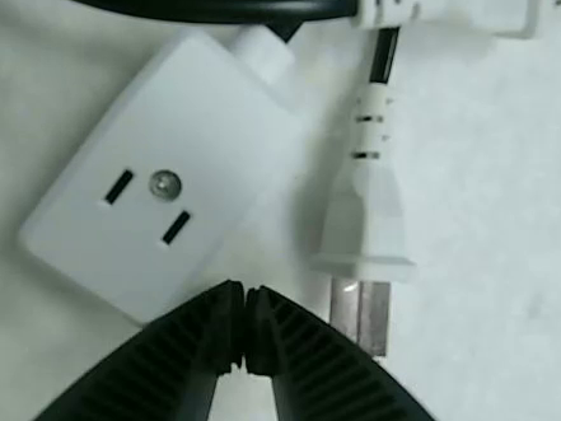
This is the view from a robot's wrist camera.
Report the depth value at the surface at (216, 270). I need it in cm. 12.6
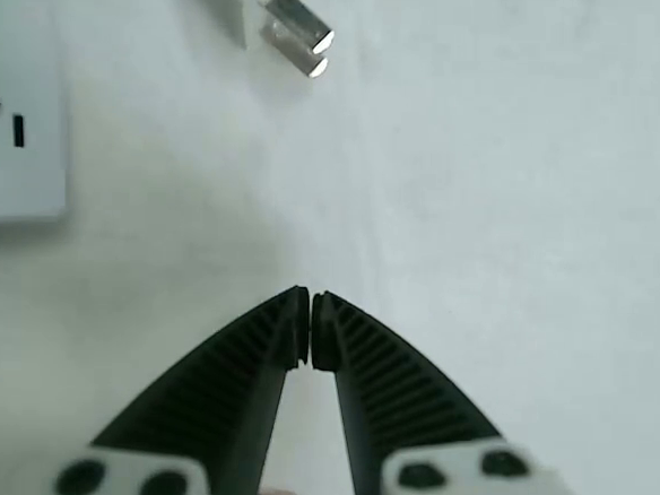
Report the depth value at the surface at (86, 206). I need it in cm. 13.8
